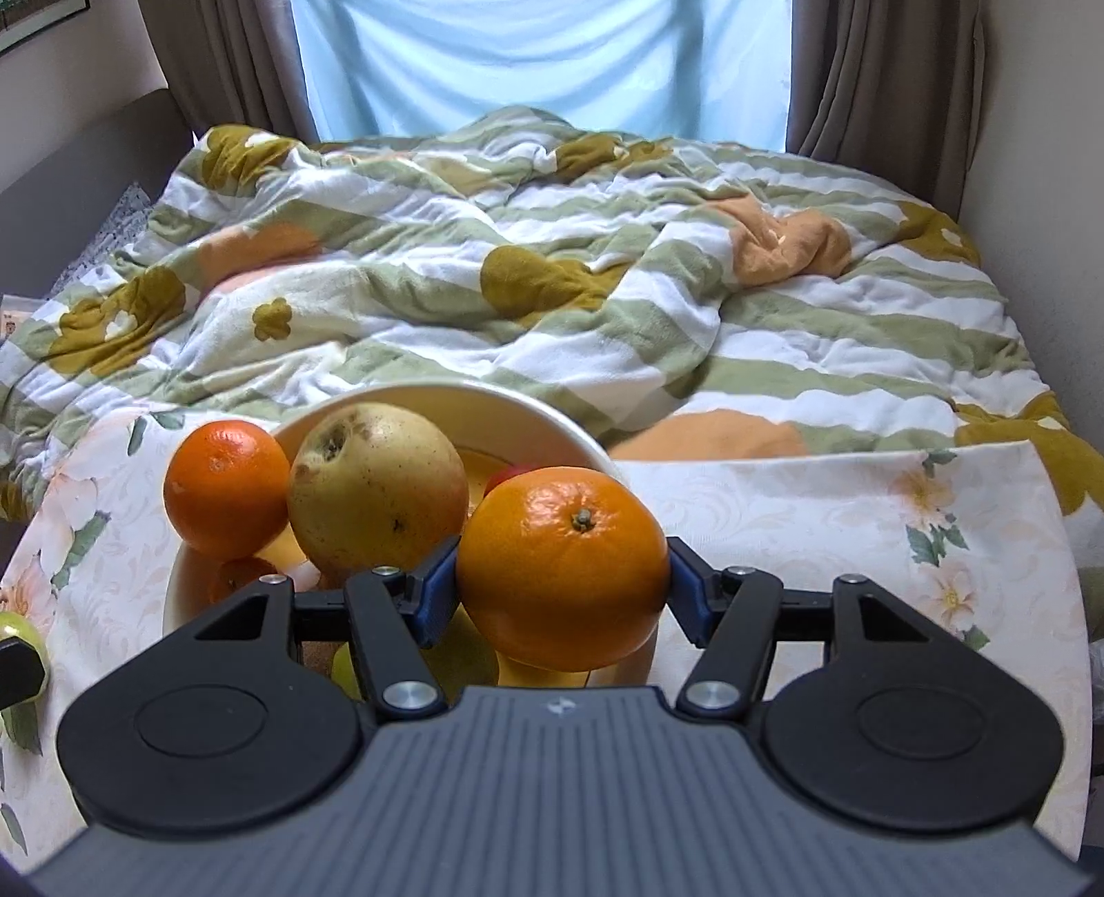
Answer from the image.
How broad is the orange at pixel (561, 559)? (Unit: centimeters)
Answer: 5 cm.
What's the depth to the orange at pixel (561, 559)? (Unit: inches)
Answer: 4 in.
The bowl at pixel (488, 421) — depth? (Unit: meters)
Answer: 0.22 m.
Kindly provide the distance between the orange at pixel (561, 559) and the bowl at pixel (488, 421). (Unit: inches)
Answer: 5 in.
